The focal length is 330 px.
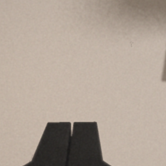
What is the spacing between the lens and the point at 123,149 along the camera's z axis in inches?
10.73

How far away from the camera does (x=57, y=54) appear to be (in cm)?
24.3

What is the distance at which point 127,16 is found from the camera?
22.7 cm

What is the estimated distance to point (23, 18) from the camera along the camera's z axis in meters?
0.234

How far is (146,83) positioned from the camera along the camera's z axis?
9.71 inches
